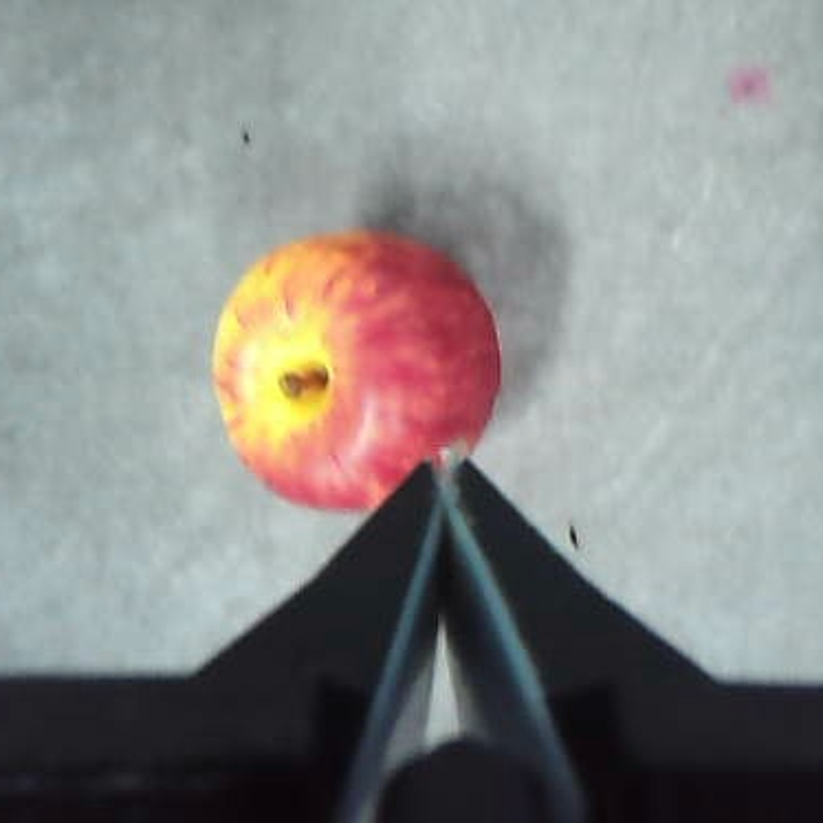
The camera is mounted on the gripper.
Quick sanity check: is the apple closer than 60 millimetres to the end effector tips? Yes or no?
No
